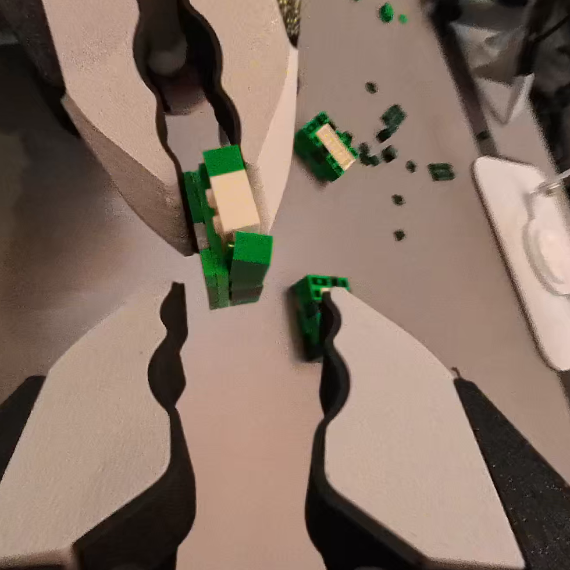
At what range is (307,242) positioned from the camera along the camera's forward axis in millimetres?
308

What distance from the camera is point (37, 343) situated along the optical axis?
7.26 inches

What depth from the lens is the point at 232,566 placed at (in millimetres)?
199

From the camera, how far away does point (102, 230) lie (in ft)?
0.726

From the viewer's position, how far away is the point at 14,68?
22.4 cm

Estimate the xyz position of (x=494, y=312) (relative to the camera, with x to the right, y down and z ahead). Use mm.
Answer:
(180, 27, 424)

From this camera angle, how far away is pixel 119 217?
0.754 feet

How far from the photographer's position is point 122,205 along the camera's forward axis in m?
0.233

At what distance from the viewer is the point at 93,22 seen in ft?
0.453

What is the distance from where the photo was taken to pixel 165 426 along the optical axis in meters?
0.078
